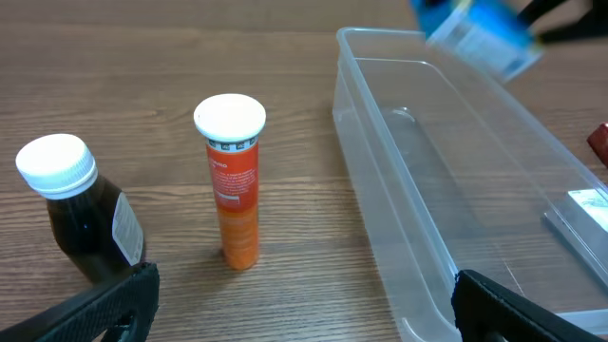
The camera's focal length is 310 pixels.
Input: How far left/right, up/down and in/out from the fingertips is the white cap seen at (55, 160)? Report lengths in inches.
Output: 4.8 inches to the left, 0.5 inches up and 2.6 inches forward.
